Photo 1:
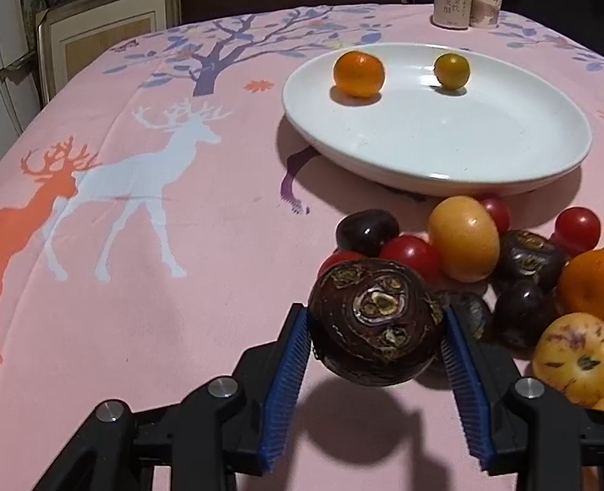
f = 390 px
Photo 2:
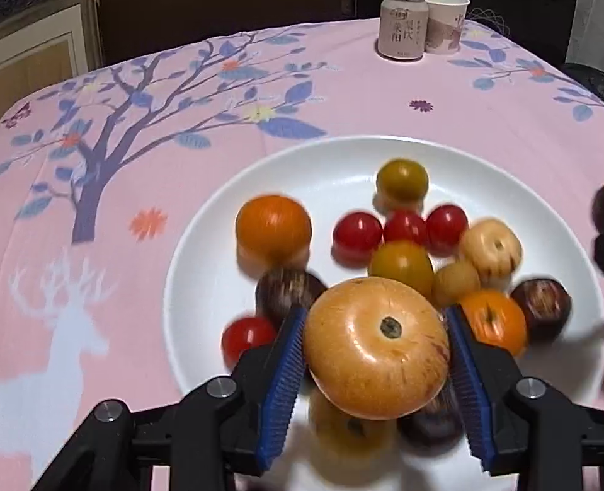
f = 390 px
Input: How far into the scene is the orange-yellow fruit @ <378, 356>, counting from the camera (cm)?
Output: 9.6 centimeters or so.
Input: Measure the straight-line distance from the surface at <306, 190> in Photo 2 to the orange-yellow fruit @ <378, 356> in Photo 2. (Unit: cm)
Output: Roughly 20.0 centimeters in a straight line.
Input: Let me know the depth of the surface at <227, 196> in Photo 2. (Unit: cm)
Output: I'd estimate 25.7 centimeters.
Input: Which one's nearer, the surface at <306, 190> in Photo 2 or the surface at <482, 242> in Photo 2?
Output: The surface at <482, 242> in Photo 2 is the nearer one.
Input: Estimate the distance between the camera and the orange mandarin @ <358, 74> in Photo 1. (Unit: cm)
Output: Roughly 30.9 centimeters.
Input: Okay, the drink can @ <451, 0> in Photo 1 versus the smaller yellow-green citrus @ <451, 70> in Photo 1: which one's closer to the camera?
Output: That's the smaller yellow-green citrus.
